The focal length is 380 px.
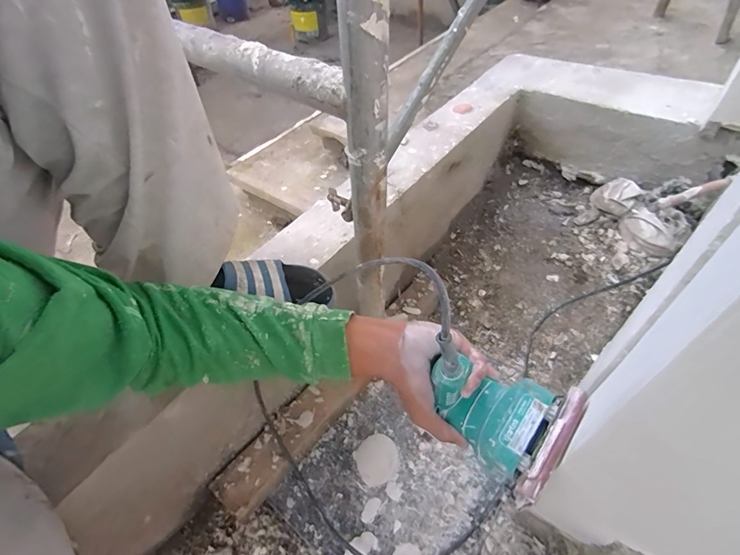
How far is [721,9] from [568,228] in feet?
4.228

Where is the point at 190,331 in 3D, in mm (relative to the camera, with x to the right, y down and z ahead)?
(-149, 45, 317)

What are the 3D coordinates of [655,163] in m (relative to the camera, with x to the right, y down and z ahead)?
(0.612, -0.244, 0.816)

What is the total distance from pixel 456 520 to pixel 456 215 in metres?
0.627

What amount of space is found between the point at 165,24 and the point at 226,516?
2.074ft

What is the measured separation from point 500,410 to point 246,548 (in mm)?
455

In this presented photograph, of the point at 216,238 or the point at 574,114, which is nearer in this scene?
the point at 216,238

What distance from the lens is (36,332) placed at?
19.5 cm

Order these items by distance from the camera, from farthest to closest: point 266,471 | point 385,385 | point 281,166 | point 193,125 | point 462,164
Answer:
point 281,166
point 462,164
point 385,385
point 266,471
point 193,125

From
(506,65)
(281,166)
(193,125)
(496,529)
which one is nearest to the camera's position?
(193,125)

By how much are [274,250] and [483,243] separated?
54.7cm

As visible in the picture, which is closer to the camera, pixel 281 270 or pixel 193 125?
pixel 193 125

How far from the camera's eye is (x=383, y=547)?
508 millimetres

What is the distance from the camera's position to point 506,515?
51.9 cm

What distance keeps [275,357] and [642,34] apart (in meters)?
1.873

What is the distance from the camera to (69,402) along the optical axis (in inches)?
9.53

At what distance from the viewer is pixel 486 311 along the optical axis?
2.640 feet

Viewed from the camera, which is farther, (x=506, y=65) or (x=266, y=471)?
(x=506, y=65)

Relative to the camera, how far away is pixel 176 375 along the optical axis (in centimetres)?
31.0

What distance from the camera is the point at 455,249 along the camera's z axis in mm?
911

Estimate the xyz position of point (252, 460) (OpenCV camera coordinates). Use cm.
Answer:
(-17.8, 27.7, 57.6)

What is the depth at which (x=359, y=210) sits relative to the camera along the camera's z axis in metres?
0.455

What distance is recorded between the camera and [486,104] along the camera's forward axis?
852 millimetres
